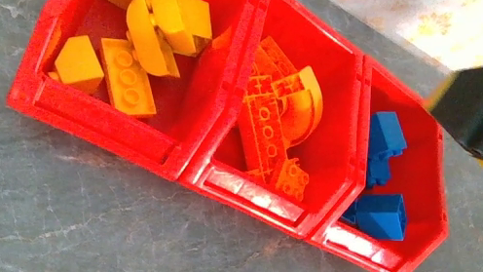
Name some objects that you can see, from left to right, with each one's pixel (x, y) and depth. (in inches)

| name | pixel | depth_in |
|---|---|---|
| yellow toy block | [77, 64] | 10.1 |
| yellow toy block | [128, 83] | 11.5 |
| orange toy block | [264, 142] | 12.7 |
| orange toy block | [268, 45] | 13.9 |
| orange toy block | [288, 177] | 12.6 |
| orange toy block | [300, 94] | 12.5 |
| blue toy block | [350, 215] | 14.5 |
| blue toy block | [378, 173] | 15.3 |
| blue toy block | [380, 216] | 13.8 |
| blue toy block | [387, 140] | 14.3 |

